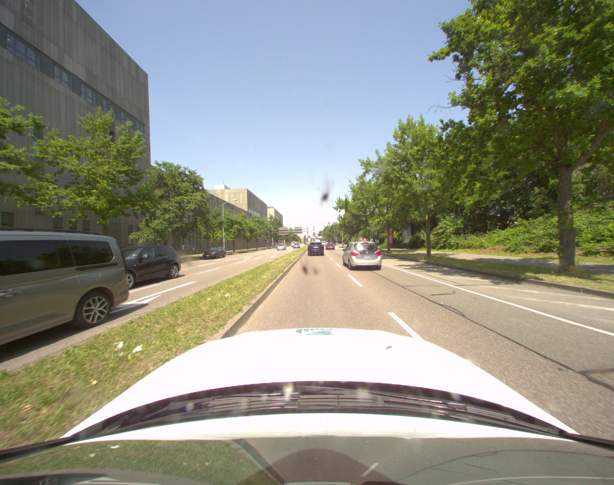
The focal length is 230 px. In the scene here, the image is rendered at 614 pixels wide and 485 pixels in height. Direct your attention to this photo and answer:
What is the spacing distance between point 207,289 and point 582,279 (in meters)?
11.8

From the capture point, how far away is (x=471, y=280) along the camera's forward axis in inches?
341

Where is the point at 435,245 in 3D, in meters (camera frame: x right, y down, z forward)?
(15.18, 0.55, 28.01)

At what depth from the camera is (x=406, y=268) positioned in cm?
1295

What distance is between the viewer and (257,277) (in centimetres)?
855

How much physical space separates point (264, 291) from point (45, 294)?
13.4 ft

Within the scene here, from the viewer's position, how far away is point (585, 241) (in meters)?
13.6

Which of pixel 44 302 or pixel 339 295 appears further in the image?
pixel 339 295

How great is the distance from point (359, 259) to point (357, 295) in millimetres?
5385

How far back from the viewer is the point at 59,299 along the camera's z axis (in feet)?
12.2

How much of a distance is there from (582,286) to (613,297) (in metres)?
0.75

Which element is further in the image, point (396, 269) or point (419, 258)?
point (419, 258)

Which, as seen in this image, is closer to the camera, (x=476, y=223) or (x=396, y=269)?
(x=396, y=269)

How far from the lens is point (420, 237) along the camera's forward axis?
31036mm

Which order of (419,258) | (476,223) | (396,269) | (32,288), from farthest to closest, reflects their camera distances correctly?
(476,223), (419,258), (396,269), (32,288)

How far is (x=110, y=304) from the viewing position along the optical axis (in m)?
4.63

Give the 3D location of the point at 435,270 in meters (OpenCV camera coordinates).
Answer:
(6.34, 1.49, 11.74)

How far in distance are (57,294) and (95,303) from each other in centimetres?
65

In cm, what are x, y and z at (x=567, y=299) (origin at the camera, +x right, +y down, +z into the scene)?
(632, 143, 566)

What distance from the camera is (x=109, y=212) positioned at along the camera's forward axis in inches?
729

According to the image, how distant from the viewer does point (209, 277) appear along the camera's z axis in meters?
10.8

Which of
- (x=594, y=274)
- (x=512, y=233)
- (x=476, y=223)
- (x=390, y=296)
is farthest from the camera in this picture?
(x=476, y=223)

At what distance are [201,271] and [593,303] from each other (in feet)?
53.7
